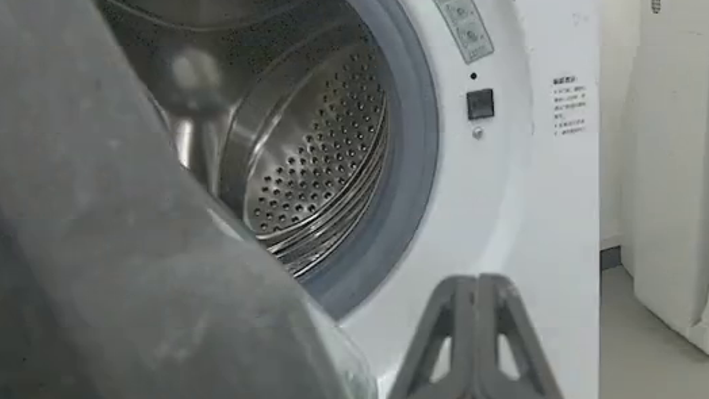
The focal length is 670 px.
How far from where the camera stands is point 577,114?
51.2 cm

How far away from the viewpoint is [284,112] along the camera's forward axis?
2.830 feet

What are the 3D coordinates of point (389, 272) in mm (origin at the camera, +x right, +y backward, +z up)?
(28, -547, -60)

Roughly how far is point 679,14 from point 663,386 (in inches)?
20.01

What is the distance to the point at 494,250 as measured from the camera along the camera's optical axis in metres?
0.550

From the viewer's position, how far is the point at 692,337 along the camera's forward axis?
90.9 cm

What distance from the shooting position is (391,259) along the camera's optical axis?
0.542 metres

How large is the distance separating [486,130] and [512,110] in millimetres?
26

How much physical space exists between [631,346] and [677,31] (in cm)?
47.3

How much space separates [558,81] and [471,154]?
0.088m

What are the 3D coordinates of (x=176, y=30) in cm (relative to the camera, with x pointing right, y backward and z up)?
(-19.7, -81.9, 19.0)

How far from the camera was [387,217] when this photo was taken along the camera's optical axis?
53.3cm

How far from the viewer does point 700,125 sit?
2.624 feet

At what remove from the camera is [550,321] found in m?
0.570

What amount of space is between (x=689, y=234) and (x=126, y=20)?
755 mm

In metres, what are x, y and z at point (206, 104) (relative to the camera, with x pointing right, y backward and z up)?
(-0.172, -0.848, 0.111)

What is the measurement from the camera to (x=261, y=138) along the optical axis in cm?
87.0
